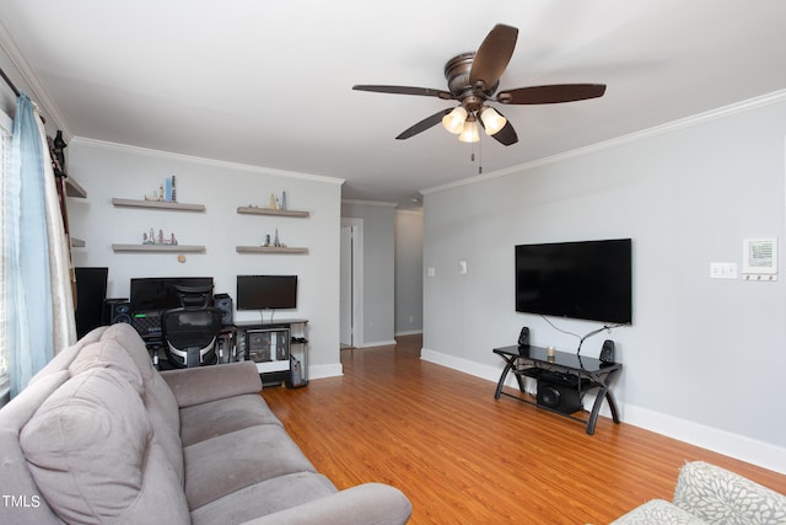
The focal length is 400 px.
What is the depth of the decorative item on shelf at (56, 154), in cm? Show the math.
Edge pixels: (56, 130), (65, 177)
Physical span: about 33.6 cm
Span in the image = sqrt((65 - 56)^2 + (177 - 130)^2) = 48 px
Depth = focal length * physical span / span in the image = 400 * 33.6 / 48 = 280.0 cm
